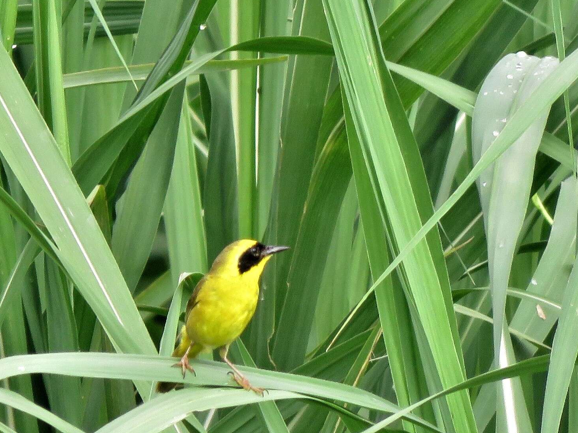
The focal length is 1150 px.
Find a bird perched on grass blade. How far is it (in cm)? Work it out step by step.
Location: (224, 306)
Edge pixels: (167, 390), (255, 240)
Span in pixels = √((255 − 167)² + (390 − 240)²) = 174 px
Physical span ≈ 10.3 cm
Depth = focal length × physical span ÷ span in pixels = 1150 × 10.3 ÷ 174 = 68.1 cm
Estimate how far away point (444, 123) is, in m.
0.653
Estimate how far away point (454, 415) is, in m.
0.513
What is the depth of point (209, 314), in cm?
68.9
